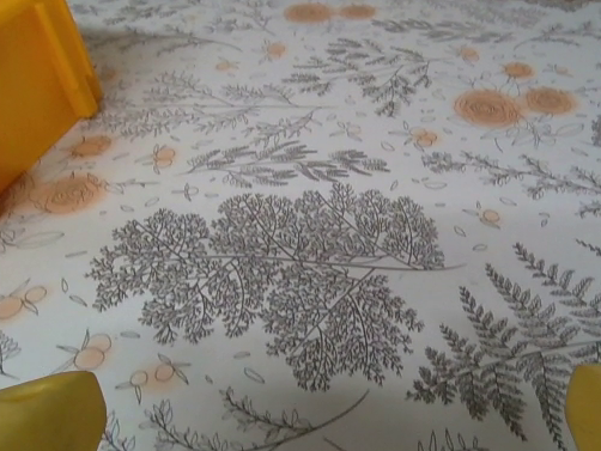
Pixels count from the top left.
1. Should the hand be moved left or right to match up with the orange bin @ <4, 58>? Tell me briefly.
The orange bin @ <4, 58>? left.
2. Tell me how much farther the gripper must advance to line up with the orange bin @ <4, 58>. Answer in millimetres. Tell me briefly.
159 millimetres or so.
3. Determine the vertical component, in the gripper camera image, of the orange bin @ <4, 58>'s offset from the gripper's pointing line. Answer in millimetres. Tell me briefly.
Around 46 millimetres up, I think.
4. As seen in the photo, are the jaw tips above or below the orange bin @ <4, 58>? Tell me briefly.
The jaw tips appear below the orange bin @ <4, 58> in the photo.
